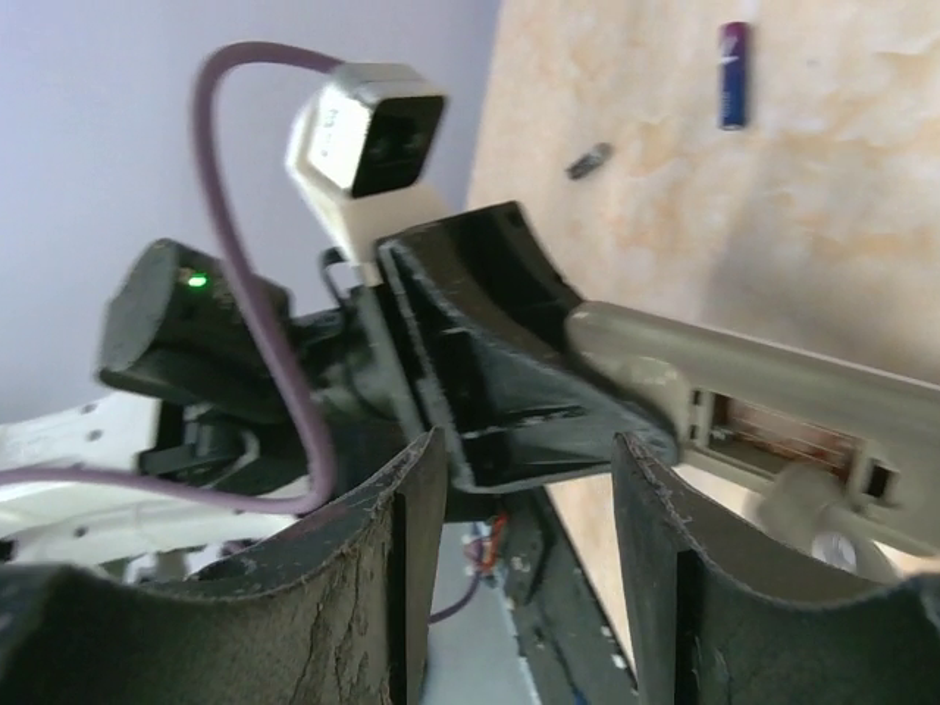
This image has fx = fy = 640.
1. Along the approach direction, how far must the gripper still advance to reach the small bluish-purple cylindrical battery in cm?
19.0 cm
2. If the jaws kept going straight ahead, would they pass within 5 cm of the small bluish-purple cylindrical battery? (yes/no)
no
